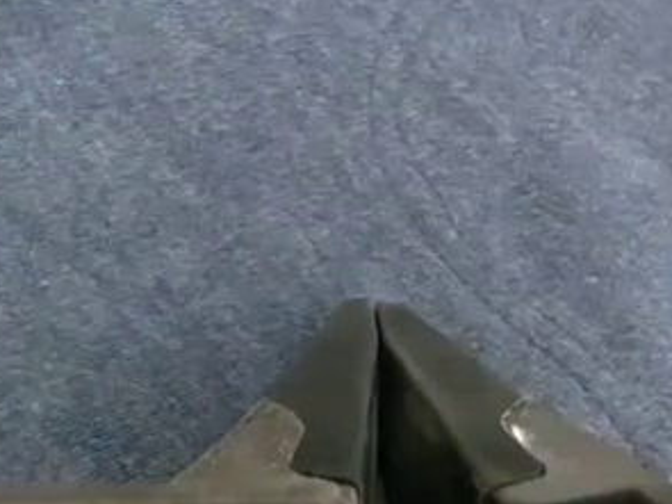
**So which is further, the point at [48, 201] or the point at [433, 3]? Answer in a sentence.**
Looking at the point at [48, 201] and the point at [433, 3], the one further back is the point at [433, 3].

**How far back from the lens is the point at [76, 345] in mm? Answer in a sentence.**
The camera sees the point at [76, 345] at a depth of 113 millimeters.

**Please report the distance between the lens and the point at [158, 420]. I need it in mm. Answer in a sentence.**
The camera depth at the point at [158, 420] is 112 millimeters.

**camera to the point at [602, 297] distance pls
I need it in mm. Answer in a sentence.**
From the viewpoint of this photo, the point at [602, 297] is 126 millimeters away.

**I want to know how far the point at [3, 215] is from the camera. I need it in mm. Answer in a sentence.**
Relative to the camera, the point at [3, 215] sits at a depth of 116 millimeters.

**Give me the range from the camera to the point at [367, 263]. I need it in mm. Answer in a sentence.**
From where the picture was taken, the point at [367, 263] is about 125 millimeters away.

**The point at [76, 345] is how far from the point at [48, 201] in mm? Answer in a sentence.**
The direct distance between the point at [48, 201] and the point at [76, 345] works out to 24 millimeters.

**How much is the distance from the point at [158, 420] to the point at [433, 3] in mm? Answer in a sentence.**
The actual distance between the point at [158, 420] and the point at [433, 3] is close to 93 millimeters.

